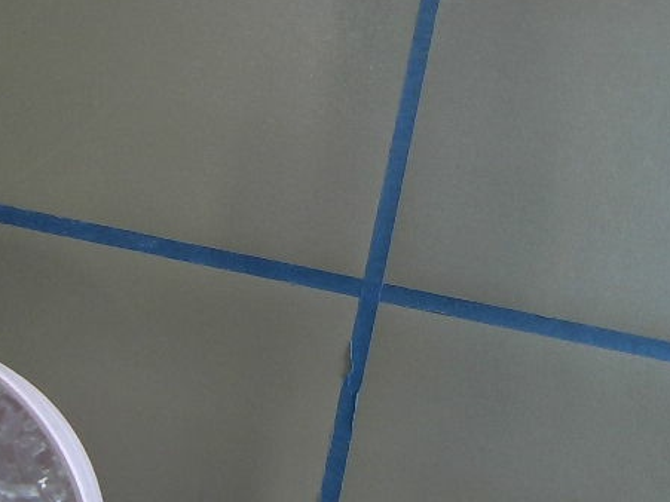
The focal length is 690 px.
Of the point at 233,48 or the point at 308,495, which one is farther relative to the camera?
the point at 233,48

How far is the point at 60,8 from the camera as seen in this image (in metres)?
0.375

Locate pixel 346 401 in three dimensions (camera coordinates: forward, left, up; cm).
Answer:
(35.6, -0.6, -7.8)

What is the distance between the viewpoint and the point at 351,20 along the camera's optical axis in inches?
14.89

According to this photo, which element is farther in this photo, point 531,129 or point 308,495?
point 531,129

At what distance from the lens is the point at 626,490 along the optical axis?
35.6 centimetres

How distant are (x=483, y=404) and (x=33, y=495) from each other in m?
0.219

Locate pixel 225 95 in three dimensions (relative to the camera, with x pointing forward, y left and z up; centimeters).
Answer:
(37.2, 6.0, 8.5)

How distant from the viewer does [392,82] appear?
1.231 feet

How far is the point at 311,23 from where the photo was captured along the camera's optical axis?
0.378 m

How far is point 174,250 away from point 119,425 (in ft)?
0.311

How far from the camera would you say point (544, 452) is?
356 millimetres

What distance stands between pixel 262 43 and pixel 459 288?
17.1 cm

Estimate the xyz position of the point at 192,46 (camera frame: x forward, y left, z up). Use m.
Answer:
(0.374, 0.079, 0.113)

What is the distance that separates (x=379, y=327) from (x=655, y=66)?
20.7 centimetres

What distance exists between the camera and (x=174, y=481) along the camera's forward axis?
34.9 centimetres

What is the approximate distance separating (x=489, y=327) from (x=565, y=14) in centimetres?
17.7

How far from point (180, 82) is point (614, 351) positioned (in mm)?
270

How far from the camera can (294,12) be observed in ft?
1.240

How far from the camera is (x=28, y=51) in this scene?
0.371 metres
